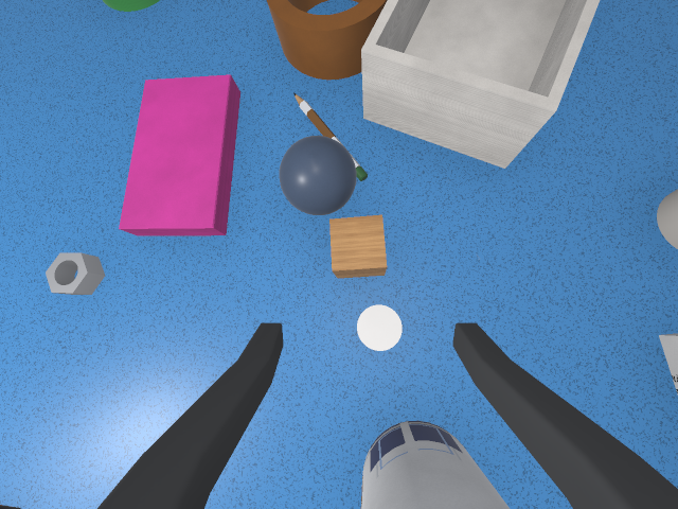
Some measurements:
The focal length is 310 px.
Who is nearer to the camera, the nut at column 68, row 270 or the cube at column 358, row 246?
That's the cube.
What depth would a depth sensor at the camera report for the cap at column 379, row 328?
Around 0.215 m.
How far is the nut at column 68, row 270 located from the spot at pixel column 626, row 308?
0.428 m
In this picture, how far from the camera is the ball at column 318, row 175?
That's 0.199 m.
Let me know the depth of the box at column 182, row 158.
Maybe 0.249 m.
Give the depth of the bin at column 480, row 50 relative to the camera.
I'd estimate 0.265 m.
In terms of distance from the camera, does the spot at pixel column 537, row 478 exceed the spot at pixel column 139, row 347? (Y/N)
N
